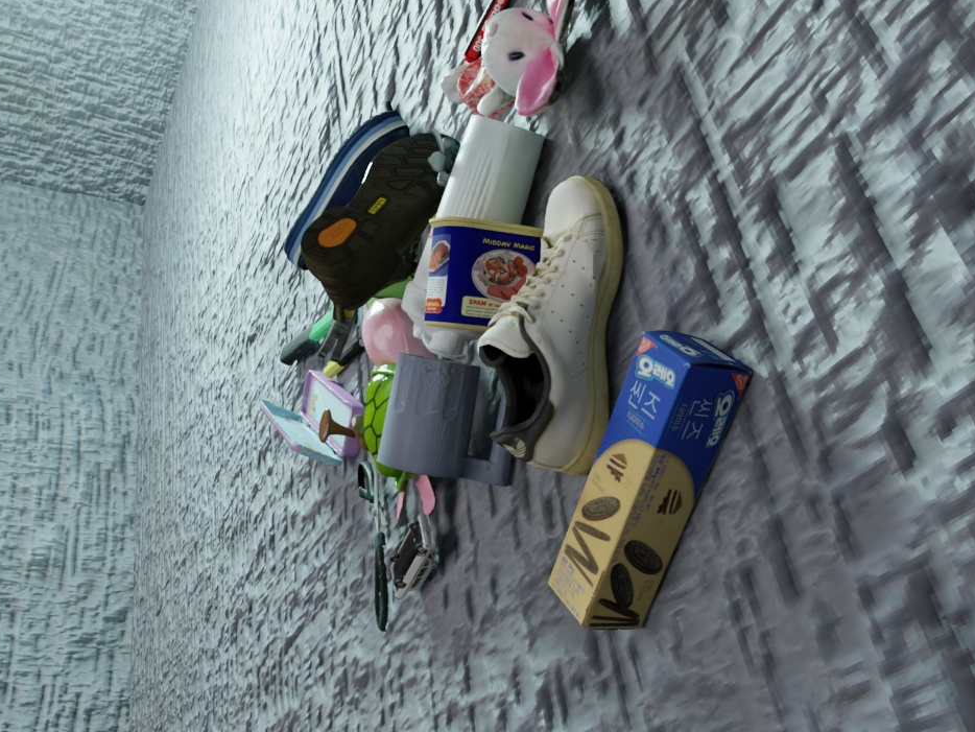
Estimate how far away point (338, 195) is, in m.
1.19
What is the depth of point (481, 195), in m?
0.86
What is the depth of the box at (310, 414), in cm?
131.2
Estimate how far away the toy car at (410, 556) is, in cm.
98.9
